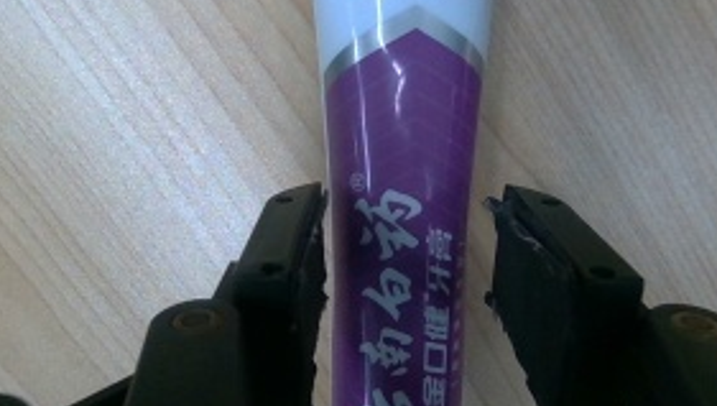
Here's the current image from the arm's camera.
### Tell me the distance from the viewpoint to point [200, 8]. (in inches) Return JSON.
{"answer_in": 4.8}

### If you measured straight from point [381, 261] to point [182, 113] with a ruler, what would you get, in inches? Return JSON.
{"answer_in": 2.3}

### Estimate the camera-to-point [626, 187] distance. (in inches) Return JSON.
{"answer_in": 5.1}

